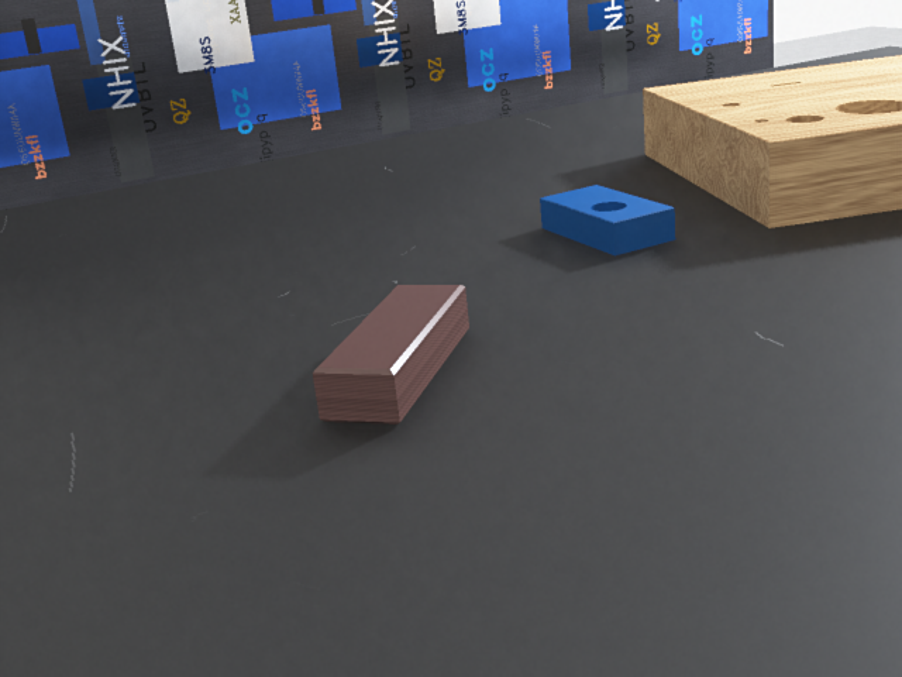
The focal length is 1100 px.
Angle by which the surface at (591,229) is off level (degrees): 90 deg
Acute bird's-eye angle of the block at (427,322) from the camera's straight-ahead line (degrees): 19 deg
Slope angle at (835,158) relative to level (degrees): 90 deg
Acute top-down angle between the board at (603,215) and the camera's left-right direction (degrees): 63 deg
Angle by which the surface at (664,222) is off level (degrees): 90 deg
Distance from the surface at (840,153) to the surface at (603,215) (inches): 4.6 inches
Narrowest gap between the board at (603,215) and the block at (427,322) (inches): 4.2 inches
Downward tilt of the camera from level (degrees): 21 deg
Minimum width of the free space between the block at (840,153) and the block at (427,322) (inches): 7.0 inches
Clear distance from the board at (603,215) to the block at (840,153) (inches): 1.8 inches
